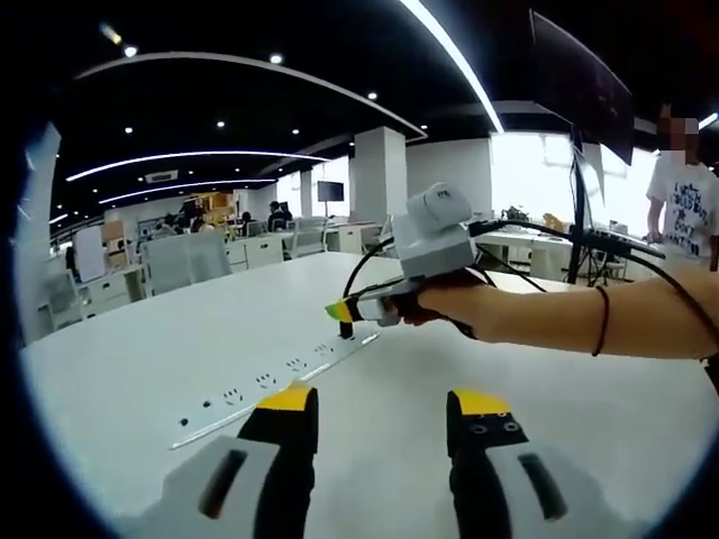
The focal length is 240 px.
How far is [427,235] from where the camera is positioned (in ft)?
0.638

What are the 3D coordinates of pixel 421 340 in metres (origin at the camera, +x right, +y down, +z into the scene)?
(0.057, 0.084, 0.300)

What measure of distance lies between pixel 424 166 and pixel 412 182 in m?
0.450

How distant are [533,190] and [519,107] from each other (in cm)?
152.2

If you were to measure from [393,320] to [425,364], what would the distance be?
0.065m

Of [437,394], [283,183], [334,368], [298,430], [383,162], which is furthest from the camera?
[283,183]

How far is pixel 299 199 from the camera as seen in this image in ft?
18.317

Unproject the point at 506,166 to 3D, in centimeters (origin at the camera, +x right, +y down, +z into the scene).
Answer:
(237.0, -204.2, 358.7)

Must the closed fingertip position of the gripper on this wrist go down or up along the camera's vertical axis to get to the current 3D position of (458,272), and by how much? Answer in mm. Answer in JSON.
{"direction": "up", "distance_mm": 55}

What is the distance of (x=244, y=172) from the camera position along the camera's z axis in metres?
5.333

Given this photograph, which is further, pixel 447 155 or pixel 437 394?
pixel 447 155

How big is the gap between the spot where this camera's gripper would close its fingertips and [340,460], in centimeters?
8.6

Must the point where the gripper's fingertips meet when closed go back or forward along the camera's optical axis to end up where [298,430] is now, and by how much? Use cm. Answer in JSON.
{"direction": "back", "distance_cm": 4.9}

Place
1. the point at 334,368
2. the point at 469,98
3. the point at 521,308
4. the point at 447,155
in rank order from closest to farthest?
the point at 521,308 < the point at 334,368 < the point at 469,98 < the point at 447,155

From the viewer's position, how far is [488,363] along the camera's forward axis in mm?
237

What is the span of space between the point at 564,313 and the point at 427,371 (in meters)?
0.152

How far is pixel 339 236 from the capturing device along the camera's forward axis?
2752 millimetres

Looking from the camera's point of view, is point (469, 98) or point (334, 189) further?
point (334, 189)

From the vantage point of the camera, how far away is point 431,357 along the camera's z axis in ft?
0.851

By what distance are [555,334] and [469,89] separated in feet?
12.346

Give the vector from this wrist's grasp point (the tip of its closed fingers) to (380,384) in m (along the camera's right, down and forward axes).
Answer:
(0.005, 0.057, 0.094)

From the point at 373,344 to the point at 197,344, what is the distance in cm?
26.9

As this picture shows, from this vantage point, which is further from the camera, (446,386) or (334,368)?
(334,368)

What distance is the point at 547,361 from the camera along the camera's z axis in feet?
0.715

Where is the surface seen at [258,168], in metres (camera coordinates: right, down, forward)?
(-3.219, -2.909, 5.323)

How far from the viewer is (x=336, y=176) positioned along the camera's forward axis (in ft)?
18.194

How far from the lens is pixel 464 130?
3881mm
